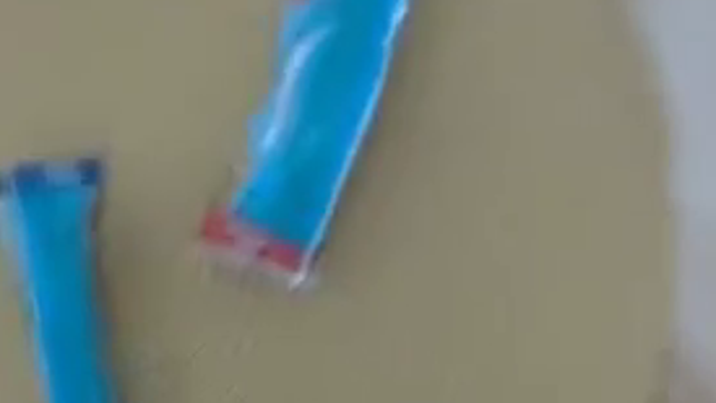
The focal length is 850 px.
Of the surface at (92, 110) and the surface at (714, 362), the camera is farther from the surface at (92, 110).
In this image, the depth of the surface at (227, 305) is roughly 28.0 centimetres.
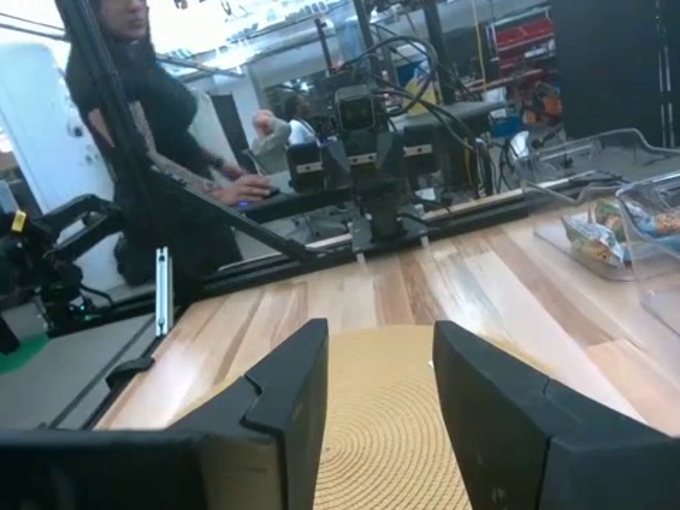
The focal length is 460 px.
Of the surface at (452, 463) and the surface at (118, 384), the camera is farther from the surface at (118, 384).
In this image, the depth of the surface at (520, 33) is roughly 409.6 centimetres.
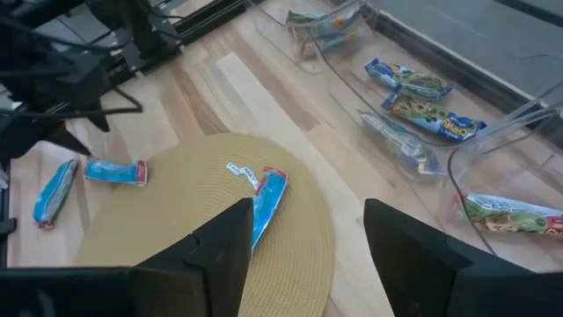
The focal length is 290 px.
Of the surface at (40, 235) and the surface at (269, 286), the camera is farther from the surface at (40, 235).
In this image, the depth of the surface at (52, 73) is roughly 30.3 centimetres.
